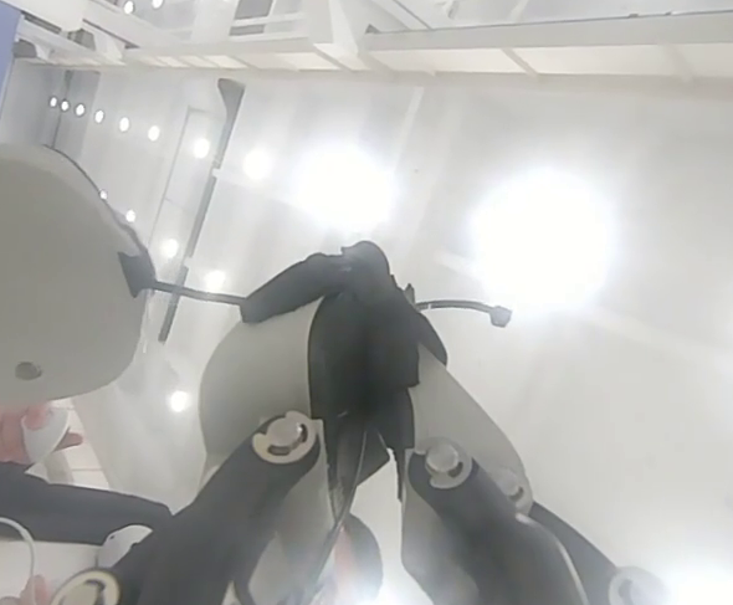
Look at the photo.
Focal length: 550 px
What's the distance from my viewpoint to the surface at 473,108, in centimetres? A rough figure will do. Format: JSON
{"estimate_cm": 561}
